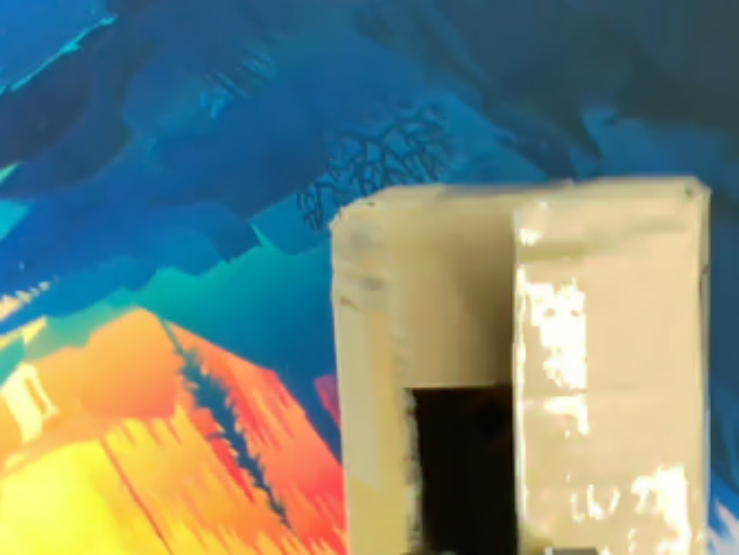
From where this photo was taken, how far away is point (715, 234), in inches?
15.9 in
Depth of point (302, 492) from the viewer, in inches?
18.4 in
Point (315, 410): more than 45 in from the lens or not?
no
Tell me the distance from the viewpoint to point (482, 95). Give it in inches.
16.8 in
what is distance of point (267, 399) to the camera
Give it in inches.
18.4 in
